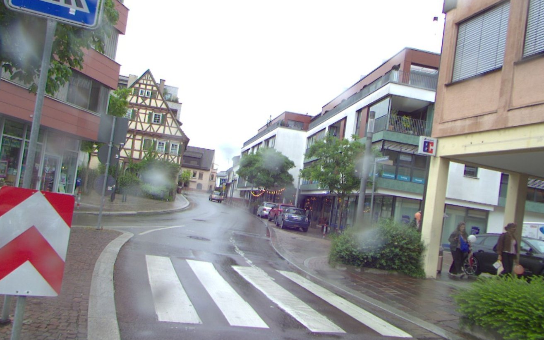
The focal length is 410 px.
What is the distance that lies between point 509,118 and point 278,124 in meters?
38.9

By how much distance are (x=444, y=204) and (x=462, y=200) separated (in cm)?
1859

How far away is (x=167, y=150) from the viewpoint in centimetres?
4485

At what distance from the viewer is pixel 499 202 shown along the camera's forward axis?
27667 mm

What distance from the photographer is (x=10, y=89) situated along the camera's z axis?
619 inches

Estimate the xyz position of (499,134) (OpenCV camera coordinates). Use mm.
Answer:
(4925, -732, 9135)

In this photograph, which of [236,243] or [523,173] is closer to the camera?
[523,173]

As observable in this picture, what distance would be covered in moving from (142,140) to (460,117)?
39369mm

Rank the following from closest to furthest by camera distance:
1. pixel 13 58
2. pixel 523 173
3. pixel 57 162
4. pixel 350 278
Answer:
pixel 13 58 → pixel 350 278 → pixel 523 173 → pixel 57 162

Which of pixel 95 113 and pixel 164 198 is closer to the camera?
pixel 95 113

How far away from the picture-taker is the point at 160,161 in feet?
144

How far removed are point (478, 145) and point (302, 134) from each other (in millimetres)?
37412

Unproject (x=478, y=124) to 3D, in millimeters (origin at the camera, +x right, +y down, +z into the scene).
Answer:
(4717, -981, 9645)

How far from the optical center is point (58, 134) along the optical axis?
1935cm

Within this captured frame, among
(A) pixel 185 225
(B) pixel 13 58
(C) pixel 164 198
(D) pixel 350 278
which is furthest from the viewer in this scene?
(C) pixel 164 198

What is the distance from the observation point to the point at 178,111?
72396 millimetres

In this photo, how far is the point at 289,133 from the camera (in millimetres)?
46605

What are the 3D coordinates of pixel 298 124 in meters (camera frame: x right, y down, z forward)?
(3.34, -5.54, 52.43)

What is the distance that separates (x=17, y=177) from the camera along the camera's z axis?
1732 centimetres

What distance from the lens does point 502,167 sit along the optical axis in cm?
1115

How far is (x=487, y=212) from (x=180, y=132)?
30783mm

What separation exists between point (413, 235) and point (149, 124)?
38.7m

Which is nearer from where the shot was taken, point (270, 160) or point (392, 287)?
point (392, 287)
